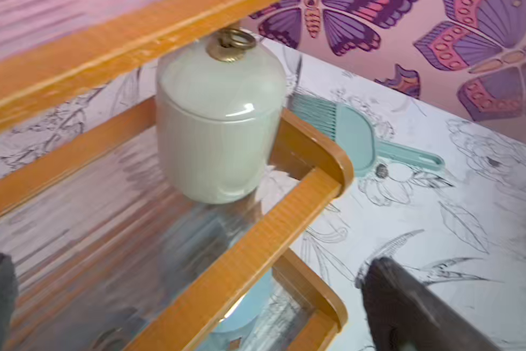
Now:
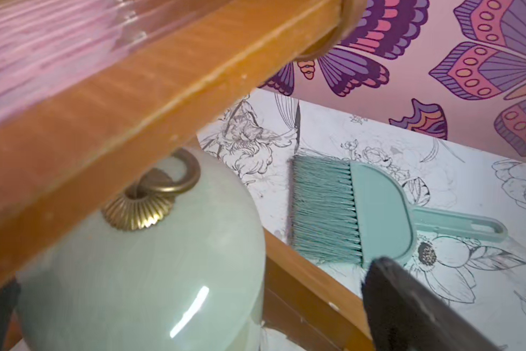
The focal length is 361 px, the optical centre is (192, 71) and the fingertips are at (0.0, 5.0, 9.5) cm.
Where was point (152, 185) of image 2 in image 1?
[232, 45]
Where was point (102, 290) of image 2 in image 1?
[206, 82]
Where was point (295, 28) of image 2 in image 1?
out of view
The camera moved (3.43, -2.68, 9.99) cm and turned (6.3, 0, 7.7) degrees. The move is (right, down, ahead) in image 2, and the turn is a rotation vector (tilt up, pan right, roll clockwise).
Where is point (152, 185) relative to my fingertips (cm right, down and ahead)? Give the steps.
In image 1: (232, 45)
Lens distortion: small, but non-square pixels can throw off triangulation
Estimated depth ≈ 10.5 cm
Right of the camera ≈ -1.1 cm
Down from the camera ≈ 3.1 cm
Offset = (right, down, depth) - fingertips = (-1.1, 3.1, 10.5) - (0.0, 5.0, 9.5) = (-1.1, -1.9, 1.0) cm
Between the fingers? no
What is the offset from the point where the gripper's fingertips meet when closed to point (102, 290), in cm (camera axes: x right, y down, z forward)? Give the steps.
In image 1: (206, 82)
Lens distortion: small
With the camera's turn undone = (206, 82) rotated by (-6.3, 0, -7.7) degrees = (210, 120)
Shift in y = 120 - 290 = -170 px
Pixels from centre = 120 - 71 = 49 px
Depth = (focal length · move down - pixels from centre · move ahead) / shift = (361 · (-2.68) - 49 · 9.99) / (-170) = (-967.48 - 489.51) / (-170) = -1456.99 / (-170) = 8.6 cm
Right of the camera ≈ -2.1 cm
Down from the camera ≈ 4.9 cm
Offset = (right, down, depth) - fingertips = (-2.1, 4.9, 8.6) - (0.0, 5.0, 9.5) = (-2.1, -0.1, -0.9) cm
Between the fingers? maybe
